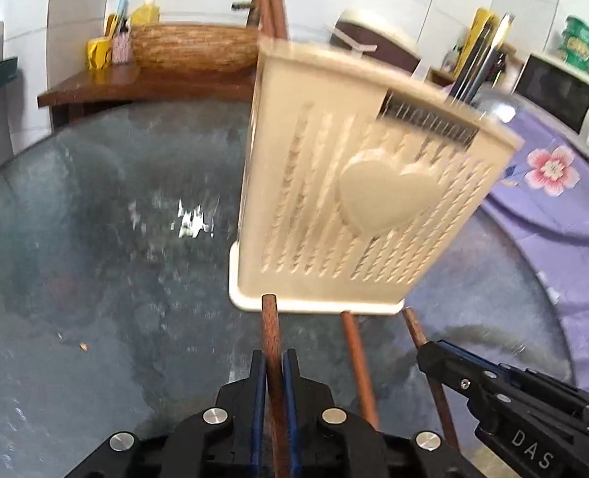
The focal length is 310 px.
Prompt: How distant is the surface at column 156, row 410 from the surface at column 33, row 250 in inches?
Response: About 6.8 inches, straight-line.

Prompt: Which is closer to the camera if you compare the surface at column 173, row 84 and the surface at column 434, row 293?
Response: The surface at column 434, row 293, by the look of it.

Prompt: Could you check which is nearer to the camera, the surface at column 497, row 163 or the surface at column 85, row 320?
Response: The surface at column 497, row 163 is closest.

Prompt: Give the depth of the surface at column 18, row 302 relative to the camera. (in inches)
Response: Estimated at 5.7 inches.

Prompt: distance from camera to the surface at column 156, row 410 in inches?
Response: Maybe 5.1 inches.

